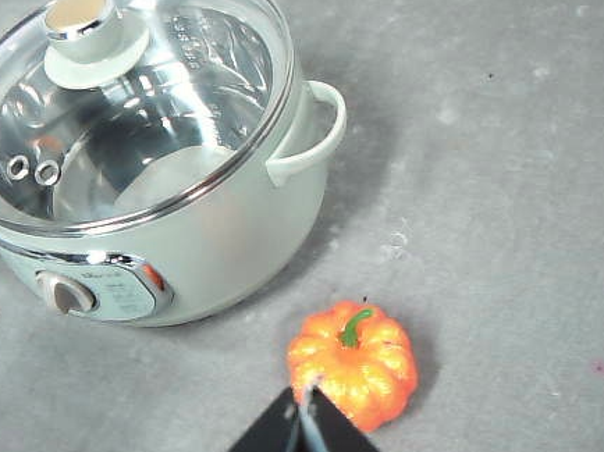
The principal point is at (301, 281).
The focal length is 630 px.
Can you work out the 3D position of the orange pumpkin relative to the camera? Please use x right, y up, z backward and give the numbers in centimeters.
3.0, -4.3, -38.1
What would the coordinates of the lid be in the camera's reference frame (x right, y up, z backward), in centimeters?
-18.2, 14.2, -50.1
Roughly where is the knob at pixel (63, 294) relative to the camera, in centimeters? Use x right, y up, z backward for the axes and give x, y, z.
-15.1, -0.8, -39.7
